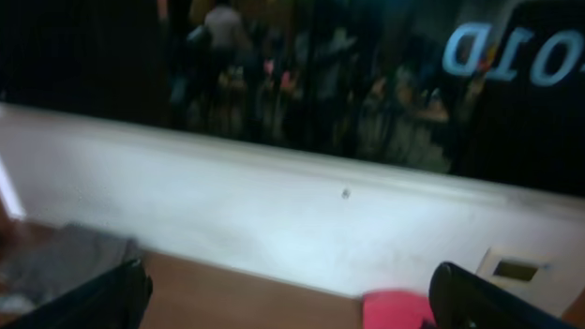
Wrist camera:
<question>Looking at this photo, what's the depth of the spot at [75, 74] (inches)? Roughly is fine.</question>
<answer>30</answer>
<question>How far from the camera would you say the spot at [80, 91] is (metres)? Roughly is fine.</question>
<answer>0.77</answer>
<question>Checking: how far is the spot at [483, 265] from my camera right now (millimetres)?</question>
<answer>707</answer>
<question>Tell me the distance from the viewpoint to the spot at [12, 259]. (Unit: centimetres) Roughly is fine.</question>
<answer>82</answer>
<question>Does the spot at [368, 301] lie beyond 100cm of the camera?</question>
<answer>no</answer>
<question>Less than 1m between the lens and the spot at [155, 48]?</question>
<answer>yes</answer>
